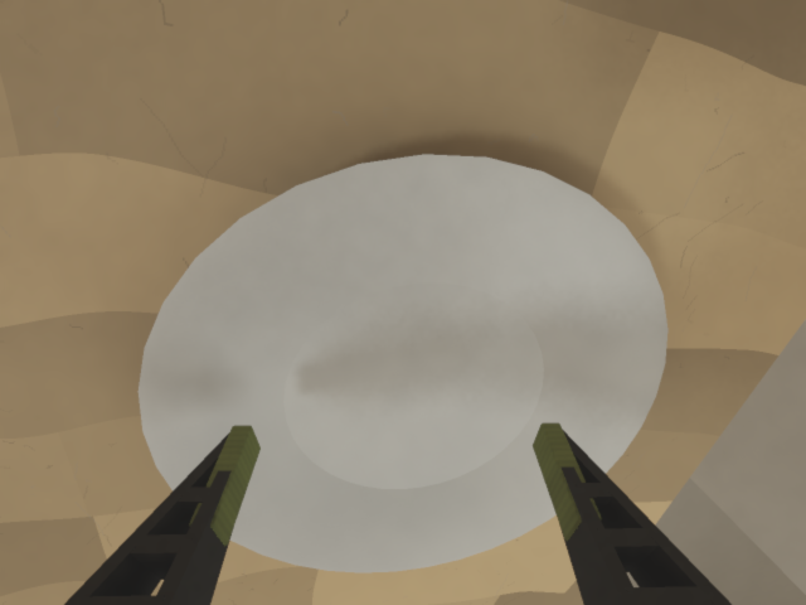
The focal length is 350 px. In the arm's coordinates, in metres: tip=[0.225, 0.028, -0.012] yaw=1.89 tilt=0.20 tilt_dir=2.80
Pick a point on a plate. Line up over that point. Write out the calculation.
Plate: at (404, 357)
Going straight down, the gripper lands at: (388, 380)
Offset right in the image ≈ 0.006 m
Offset up in the image ≈ 0.009 m
Image right, in the arm's axes = (cos(yaw), sin(yaw)) = (cos(1.89), sin(1.89)) = (-0.314, 0.949)
Image up, in the arm's axes = (-sin(yaw), cos(yaw)) = (-0.949, -0.314)
Move = offset right × image right + offset up × image up = 0.006 × (-0.314, 0.949) + 0.009 × (-0.949, -0.314) = (-0.010, 0.003) m
Goal = tip + move = (0.225, 0.028) + (-0.010, 0.003) = (0.215, 0.031) m
Distance to move = √((-0.010)² + 0.003²) = 0.010 m
Lined up before moving (within 0.02 m)? 0.010 < 0.02, so yes
